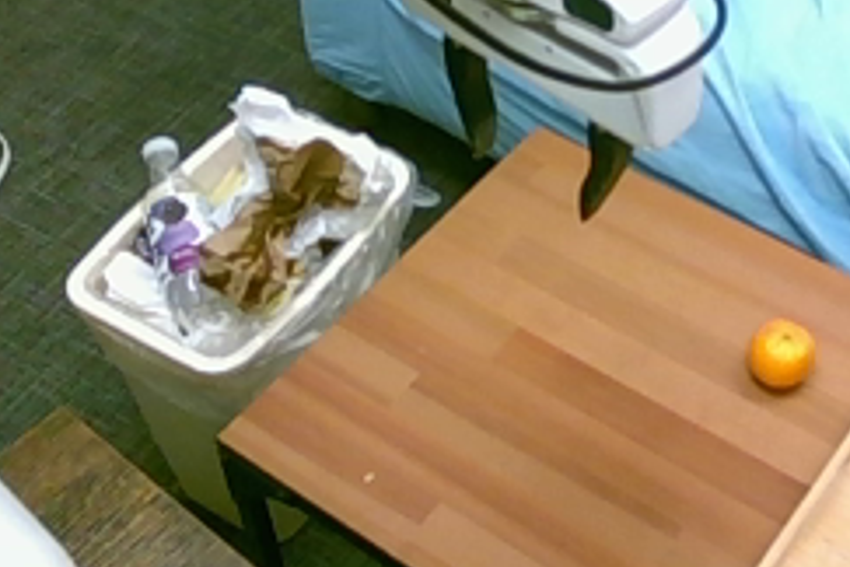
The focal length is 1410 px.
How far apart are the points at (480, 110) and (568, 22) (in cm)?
15.0
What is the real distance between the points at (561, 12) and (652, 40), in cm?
4.8
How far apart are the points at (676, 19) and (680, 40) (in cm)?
1.1
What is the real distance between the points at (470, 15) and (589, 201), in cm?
13.4
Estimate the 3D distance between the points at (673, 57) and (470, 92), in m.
0.177
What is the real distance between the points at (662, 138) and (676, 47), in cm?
5.3
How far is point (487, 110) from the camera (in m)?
0.875
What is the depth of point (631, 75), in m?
0.738
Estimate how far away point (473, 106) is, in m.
0.870
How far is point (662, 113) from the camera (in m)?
0.737
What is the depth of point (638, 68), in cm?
72.0
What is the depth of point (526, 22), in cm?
77.6
